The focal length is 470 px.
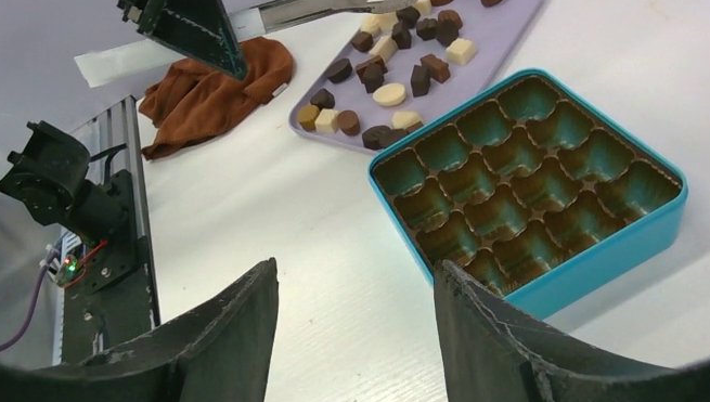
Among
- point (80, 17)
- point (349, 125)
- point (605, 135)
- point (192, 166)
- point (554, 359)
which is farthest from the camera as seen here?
point (80, 17)

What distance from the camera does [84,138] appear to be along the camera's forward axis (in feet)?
2.613

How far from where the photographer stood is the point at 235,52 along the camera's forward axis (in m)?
0.380

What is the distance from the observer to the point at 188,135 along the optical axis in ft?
2.100

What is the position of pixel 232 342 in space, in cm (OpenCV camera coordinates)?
(-2.5, 2.9, 9.5)

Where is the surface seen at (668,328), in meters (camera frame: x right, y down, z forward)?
(0.211, 0.086, 0.308)

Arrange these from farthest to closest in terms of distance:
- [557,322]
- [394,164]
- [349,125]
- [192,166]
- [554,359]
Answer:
[192,166], [349,125], [394,164], [557,322], [554,359]

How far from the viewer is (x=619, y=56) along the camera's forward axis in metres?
0.464

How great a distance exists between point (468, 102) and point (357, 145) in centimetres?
14.4

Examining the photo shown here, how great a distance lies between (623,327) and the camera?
0.319m

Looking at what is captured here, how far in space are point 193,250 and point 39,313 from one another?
21.5cm

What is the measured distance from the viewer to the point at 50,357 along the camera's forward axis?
0.511 meters

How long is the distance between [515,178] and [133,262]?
1.410 ft

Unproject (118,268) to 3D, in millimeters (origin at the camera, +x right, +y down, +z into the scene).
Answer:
(-276, 79, 546)

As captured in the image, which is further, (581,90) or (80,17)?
(80,17)

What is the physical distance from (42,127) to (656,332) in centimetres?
60.4

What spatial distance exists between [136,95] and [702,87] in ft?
2.647

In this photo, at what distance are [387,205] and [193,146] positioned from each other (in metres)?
0.372

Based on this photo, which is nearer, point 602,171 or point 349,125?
point 602,171

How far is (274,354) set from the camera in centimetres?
41.1

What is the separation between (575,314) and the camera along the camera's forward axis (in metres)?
0.336

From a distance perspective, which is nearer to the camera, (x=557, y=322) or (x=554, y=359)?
(x=554, y=359)

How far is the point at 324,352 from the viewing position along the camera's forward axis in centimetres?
39.4
